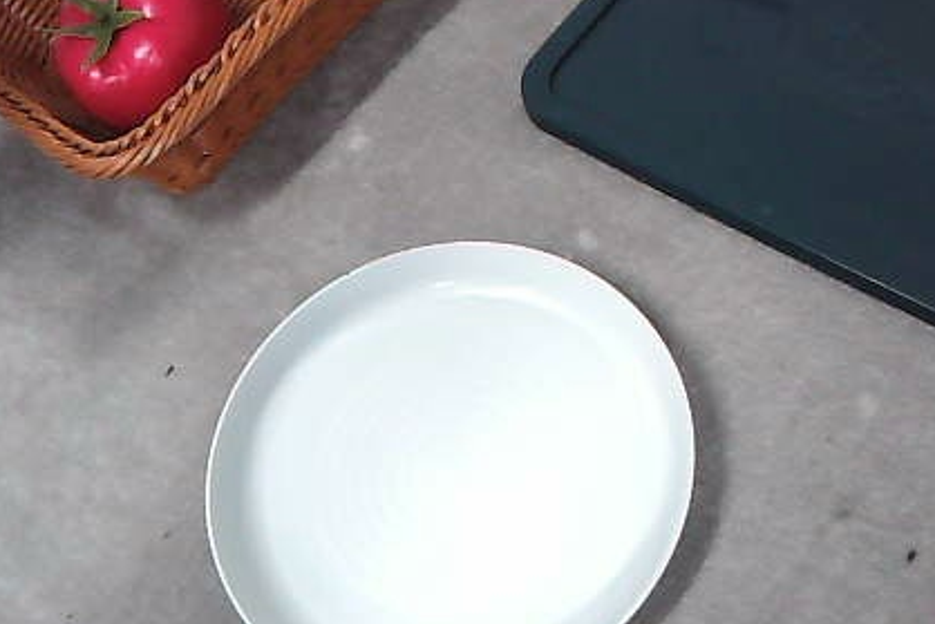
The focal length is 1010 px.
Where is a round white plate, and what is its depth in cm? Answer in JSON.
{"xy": [455, 455], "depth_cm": 38.6}
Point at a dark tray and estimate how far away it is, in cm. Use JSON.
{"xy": [857, 77], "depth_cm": 40.1}
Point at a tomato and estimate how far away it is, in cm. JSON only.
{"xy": [142, 19], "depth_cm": 45.1}
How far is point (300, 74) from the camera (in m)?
0.483
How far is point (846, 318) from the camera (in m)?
0.367
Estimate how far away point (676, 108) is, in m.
0.419
